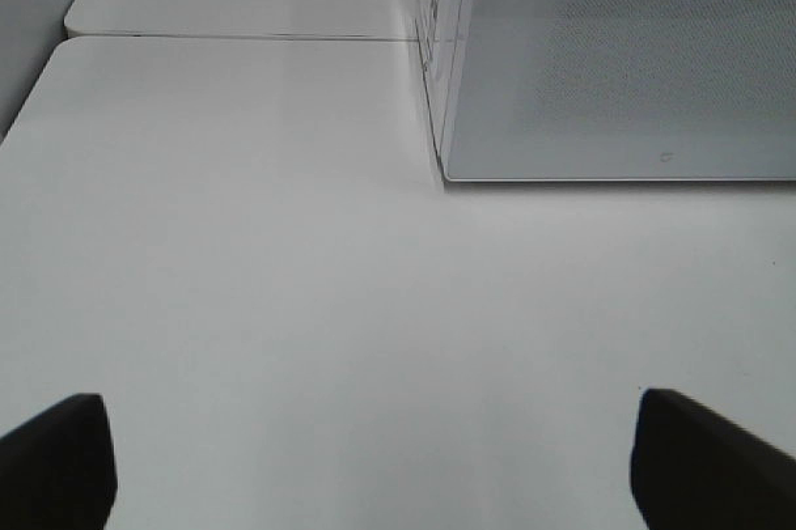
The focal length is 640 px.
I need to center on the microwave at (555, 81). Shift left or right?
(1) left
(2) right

(2) right

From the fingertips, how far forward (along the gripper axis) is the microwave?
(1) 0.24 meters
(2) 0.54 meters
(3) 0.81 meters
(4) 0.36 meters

(4) 0.36 meters

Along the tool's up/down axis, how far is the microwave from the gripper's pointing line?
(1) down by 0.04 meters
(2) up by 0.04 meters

(2) up by 0.04 meters

